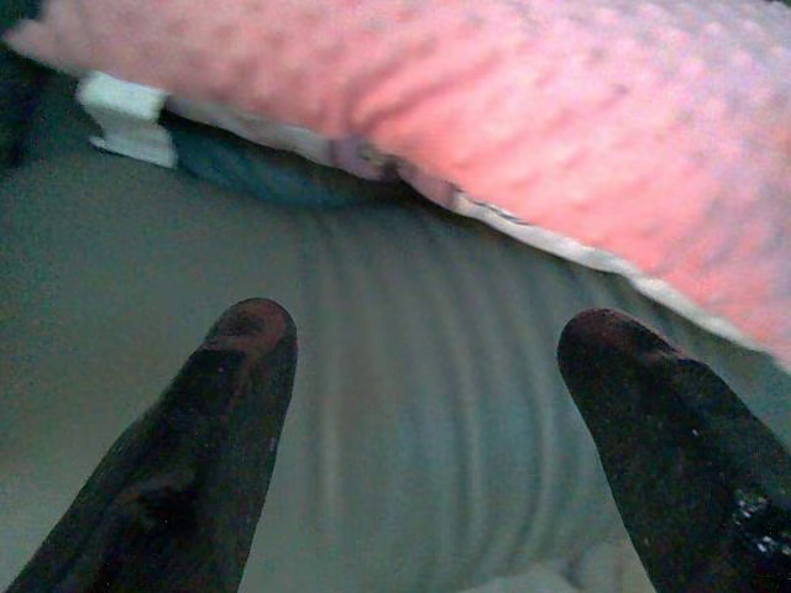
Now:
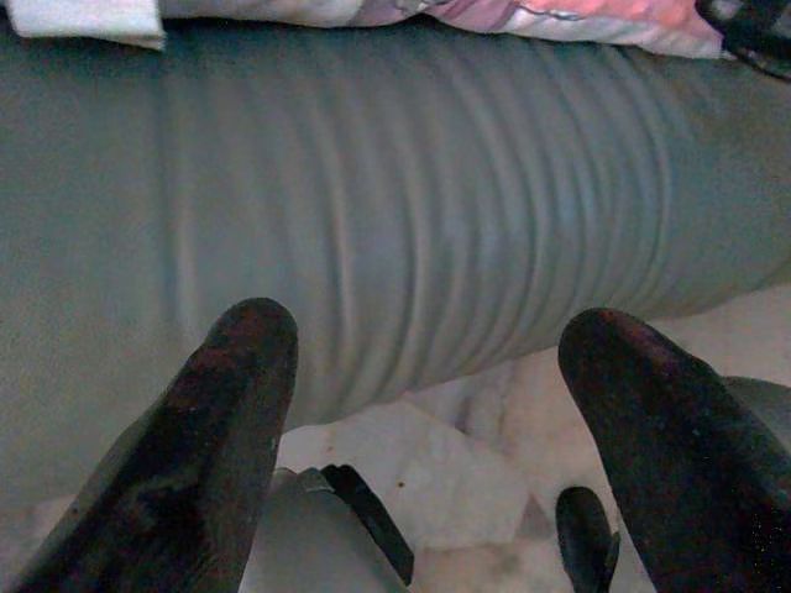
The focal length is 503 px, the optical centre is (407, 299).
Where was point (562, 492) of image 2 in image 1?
out of view
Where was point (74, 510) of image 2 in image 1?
on the gripper
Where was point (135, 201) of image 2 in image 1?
hidden
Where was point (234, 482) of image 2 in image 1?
on the gripper
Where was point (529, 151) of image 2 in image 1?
hidden
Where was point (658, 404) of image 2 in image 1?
on the gripper
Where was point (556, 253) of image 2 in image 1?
hidden
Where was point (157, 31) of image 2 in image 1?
moved
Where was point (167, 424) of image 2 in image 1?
on the gripper
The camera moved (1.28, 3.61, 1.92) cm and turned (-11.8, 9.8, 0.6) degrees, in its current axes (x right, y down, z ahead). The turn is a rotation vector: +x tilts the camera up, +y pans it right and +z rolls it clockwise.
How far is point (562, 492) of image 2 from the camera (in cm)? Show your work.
In image 1: out of view, so can't triangulate
Depth by eye ≈ 69.2 cm
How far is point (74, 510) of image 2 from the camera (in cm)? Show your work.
In image 1: it moves with the camera, so can't triangulate
Depth by eye ≈ 5.5 cm
